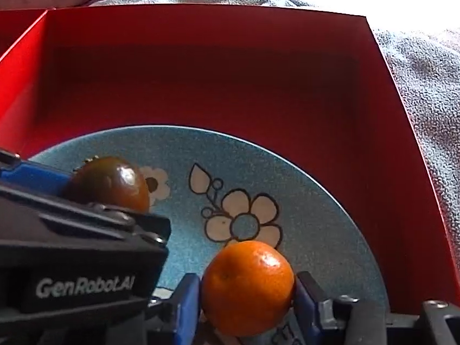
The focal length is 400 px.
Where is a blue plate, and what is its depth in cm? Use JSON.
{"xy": [221, 189], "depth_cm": 20.8}
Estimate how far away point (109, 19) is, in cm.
25.7
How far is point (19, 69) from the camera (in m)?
0.230
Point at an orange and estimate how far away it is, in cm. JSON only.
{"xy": [248, 282], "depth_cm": 13.0}
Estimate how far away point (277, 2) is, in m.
0.371
